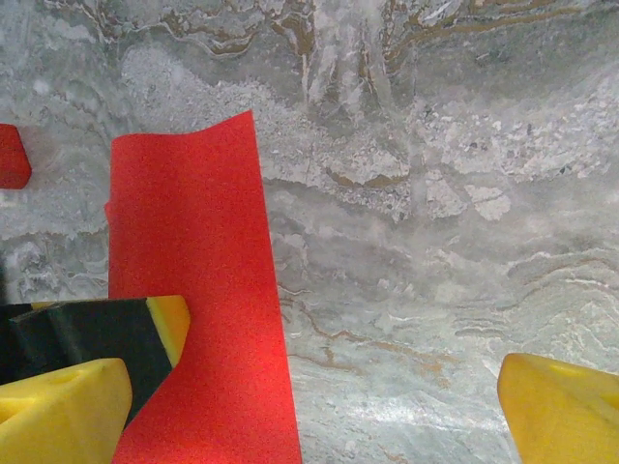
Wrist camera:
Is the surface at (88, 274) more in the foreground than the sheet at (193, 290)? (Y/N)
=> N
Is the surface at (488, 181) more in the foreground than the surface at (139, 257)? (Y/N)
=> Y
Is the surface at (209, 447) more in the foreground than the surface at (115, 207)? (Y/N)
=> Y
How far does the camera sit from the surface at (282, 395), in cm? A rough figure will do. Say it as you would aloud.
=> twenty centimetres
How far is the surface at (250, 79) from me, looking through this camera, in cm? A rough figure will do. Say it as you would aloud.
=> twenty centimetres
